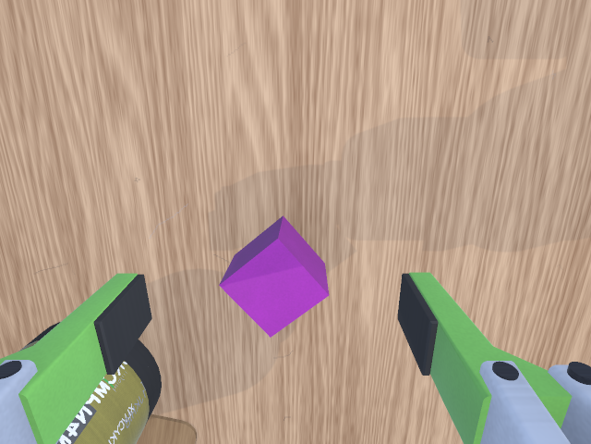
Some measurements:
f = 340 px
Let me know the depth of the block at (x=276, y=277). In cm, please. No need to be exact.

Its depth is about 13 cm.

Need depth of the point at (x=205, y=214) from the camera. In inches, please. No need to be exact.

It's about 6 in away.

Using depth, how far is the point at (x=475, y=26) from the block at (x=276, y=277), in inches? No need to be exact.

Approximately 5 in.

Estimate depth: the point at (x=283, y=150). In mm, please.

I'd say 142 mm.

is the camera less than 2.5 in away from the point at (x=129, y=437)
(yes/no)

no

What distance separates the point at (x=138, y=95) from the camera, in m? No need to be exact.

Its depth is about 0.14 m.

